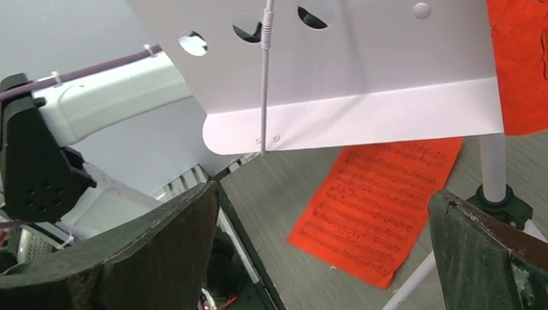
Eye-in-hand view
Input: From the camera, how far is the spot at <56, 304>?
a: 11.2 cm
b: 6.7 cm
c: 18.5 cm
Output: b
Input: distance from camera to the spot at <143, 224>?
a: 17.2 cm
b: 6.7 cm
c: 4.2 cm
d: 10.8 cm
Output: d
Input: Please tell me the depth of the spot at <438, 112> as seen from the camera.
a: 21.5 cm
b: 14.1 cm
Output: a
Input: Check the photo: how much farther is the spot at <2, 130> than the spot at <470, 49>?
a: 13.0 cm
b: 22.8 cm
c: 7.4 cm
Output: b
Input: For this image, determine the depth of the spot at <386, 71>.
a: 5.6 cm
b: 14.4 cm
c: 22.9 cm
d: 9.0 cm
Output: c
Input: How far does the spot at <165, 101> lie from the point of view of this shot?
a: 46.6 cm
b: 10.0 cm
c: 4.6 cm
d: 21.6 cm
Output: a
